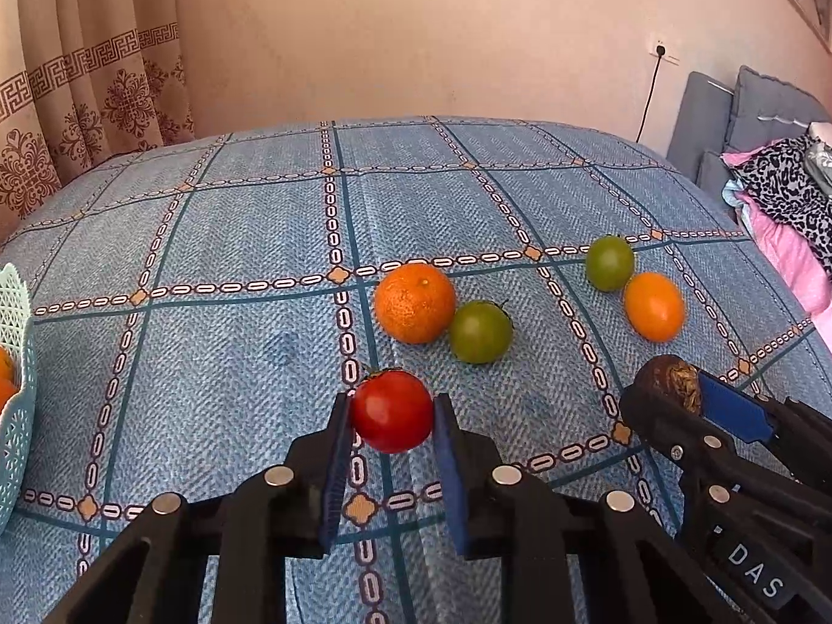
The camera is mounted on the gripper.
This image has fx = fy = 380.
Which item is narrower across in real life, the large orange at [416, 296] or the red tomato at [392, 406]?
The red tomato
Starting from the red tomato at [392, 406], which way in the image do you go to reach the large orange at [416, 296]: up or down?
Up
With an aperture of 2 inches, is the gripper wide enough for the green tomato at [480, 332]?
Yes
Camera-relative depth: does the red tomato at [392, 406] move closer or farther to get to the large orange at [416, 296]?
Farther
Compared with the green tomato at [480, 332], is the red tomato at [392, 406] farther from the camera or closer to it?
Closer
